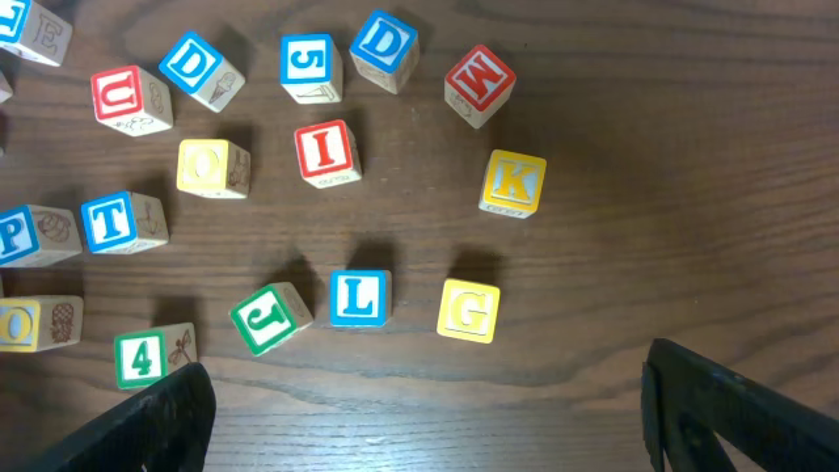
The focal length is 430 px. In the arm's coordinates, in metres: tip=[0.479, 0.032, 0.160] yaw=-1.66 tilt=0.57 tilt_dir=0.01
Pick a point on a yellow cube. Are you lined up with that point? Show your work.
Yellow cube: pixel (467, 319)
Where the gripper would land: (432, 328)
Offset right in the picture ≈ 0.019 m
Offset up in the picture ≈ 0.008 m
Picture right, in the arm's axes = (cos(yaw), sin(yaw)) = (cos(-1.66), sin(-1.66)) = (-0.089, -0.996)
Picture up, in the arm's axes = (-sin(yaw), cos(yaw)) = (0.996, -0.089)
Move = offset right · picture right + offset up · picture up = 0.019 · (-0.089, -0.996) + 0.008 · (0.996, -0.089) = (0.006, -0.020) m
Target = tip + move = (0.479, 0.032) + (0.006, -0.020) = (0.485, 0.012) m
Distance to move = √(0.006² + (-0.020)²) = 0.021 m
Lined up (within 0.02 m)? 0.021 ≥ 0.02, so no
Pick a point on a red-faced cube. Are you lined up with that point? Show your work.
Red-faced cube: pixel (133, 102)
Where the gripper would land: (432, 328)
Offset right in the picture ≈ -0.177 m
Offset up in the picture ≈ 0.132 m
Picture right, in the arm's axes = (cos(yaw), sin(yaw)) = (cos(-1.66), sin(-1.66)) = (-0.089, -0.996)
Picture up, in the arm's axes = (-sin(yaw), cos(yaw)) = (0.996, -0.089)
Move = offset right · picture right + offset up · picture up = -0.177 · (-0.089, -0.996) + 0.132 · (0.996, -0.089) = (0.147, 0.165) m
Target = tip + move = (0.479, 0.032) + (0.147, 0.165) = (0.626, 0.197) m
Distance to move = √(0.147² + 0.165²) = 0.221 m
Lined up (within 0.02 m)? 0.221 ≥ 0.02, so no
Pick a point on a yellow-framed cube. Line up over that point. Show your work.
Yellow-framed cube: pixel (214, 163)
Where the gripper would land: (432, 328)
Offset right in the picture ≈ -0.125 m
Offset up in the picture ≈ 0.094 m
Picture right, in the arm's axes = (cos(yaw), sin(yaw)) = (cos(-1.66), sin(-1.66)) = (-0.089, -0.996)
Picture up, in the arm's axes = (-sin(yaw), cos(yaw)) = (0.996, -0.089)
Move = offset right · picture right + offset up · picture up = -0.125 · (-0.089, -0.996) + 0.094 · (0.996, -0.089) = (0.105, 0.116) m
Target = tip + move = (0.479, 0.032) + (0.105, 0.116) = (0.584, 0.148) m
Distance to move = √(0.105² + 0.116²) = 0.156 m
Lined up already (within 0.02 m)? 0.156 ≥ 0.02, so no
